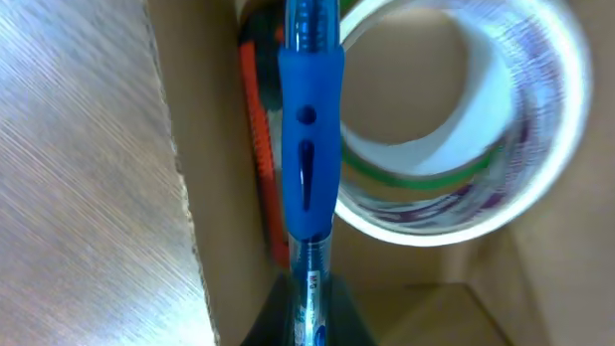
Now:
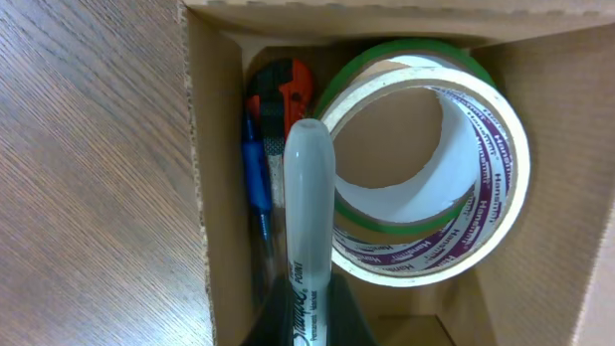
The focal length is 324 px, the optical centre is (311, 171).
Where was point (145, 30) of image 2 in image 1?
out of view
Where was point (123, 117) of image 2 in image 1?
[116, 81]
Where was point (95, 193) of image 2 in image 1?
[96, 164]
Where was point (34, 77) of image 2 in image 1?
[20, 42]
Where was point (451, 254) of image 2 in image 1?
[483, 207]
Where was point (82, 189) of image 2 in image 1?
[83, 160]
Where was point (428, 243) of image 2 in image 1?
[455, 197]
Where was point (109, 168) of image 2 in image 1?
[108, 137]
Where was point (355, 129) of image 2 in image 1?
[366, 78]
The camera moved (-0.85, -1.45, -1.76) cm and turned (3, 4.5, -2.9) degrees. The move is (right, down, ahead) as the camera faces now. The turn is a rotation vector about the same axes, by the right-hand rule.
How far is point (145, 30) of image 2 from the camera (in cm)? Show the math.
Same point in image 1: out of view, so can't triangulate
Estimated depth ≈ 17.2 cm
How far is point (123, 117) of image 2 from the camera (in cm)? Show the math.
Same point in image 1: (116, 81)
Lens distortion: small
With the camera's turn undone = (116, 81) rotated by (-3, -4.5, 2.9) degrees = (87, 84)
Shift in x = 87 − 123 = -36 px
Pixels from centre = 87 − 311 = -224 px
Depth = (focal length × move right − pixels from centre × move ahead) ÷ shift = (324 × (-0.85) − (-224) × (-1.76)) ÷ (-36) = (-275.4 − 394.24) ÷ (-36) = -669.64 ÷ (-36) = 18.6 cm
